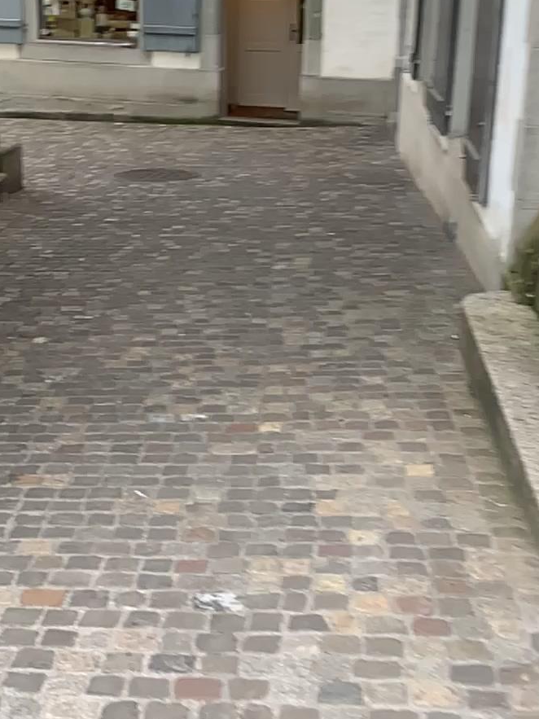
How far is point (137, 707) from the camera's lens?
2.85 meters

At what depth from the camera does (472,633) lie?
10.3ft

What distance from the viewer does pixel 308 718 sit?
281cm

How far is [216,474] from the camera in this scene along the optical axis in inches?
164

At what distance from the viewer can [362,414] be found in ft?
15.5

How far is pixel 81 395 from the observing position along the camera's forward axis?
4.96 meters

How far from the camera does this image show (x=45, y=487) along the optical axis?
13.4 ft
